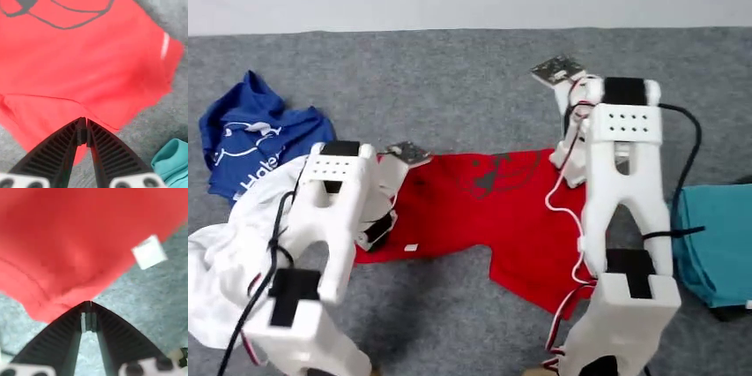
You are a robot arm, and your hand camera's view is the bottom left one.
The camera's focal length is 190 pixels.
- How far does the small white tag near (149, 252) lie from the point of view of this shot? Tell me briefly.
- About 13.7 centimeters from the camera.
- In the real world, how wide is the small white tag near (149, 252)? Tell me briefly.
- 2.0 centimeters, roughly.
